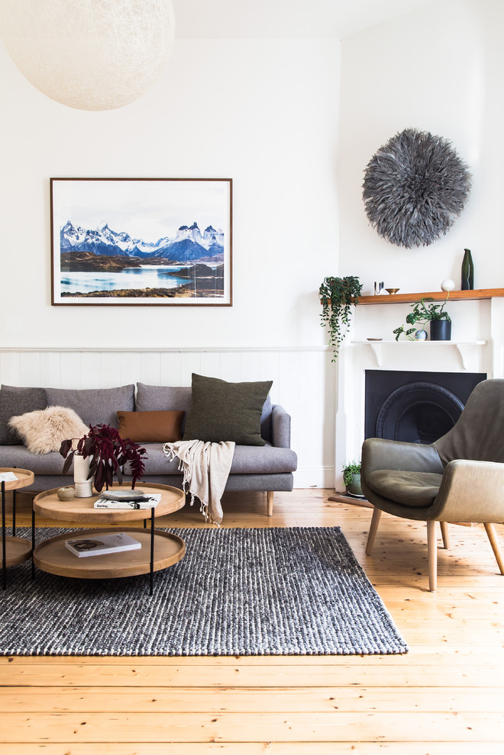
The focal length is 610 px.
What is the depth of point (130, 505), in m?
2.711
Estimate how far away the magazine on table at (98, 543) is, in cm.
291.0
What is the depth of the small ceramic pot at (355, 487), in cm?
450.4
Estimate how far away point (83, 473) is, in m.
2.881
